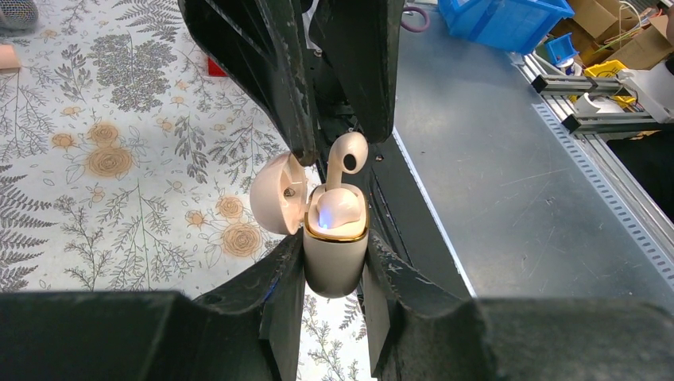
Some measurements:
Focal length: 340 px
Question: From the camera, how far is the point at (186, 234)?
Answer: It's roughly 35.5 centimeters from the lens.

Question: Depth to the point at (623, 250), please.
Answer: About 51.8 centimeters.

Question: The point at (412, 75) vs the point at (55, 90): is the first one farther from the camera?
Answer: yep

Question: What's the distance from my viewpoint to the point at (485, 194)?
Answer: Estimated at 50.2 centimeters.

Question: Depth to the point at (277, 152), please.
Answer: 44.5 centimeters.

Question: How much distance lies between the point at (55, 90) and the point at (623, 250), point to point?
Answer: Approximately 81.3 centimeters.

